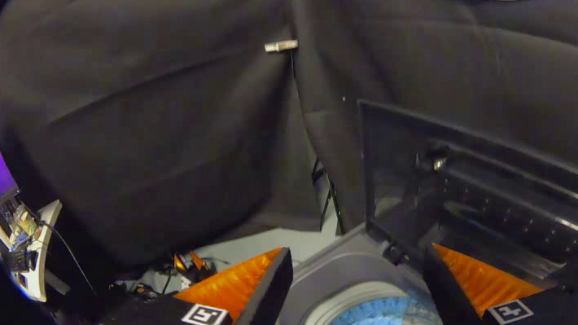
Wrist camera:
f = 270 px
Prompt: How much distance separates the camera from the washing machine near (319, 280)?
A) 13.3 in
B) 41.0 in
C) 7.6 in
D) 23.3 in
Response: A)

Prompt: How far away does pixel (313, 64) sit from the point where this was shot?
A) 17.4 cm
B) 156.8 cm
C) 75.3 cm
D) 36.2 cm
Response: C)

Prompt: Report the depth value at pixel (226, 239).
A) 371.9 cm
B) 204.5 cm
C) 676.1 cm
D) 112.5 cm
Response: D)

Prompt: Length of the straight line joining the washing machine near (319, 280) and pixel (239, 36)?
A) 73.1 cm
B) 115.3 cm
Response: A)

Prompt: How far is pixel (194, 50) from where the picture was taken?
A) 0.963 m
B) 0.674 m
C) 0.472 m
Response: B)

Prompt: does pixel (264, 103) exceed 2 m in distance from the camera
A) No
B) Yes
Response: A)

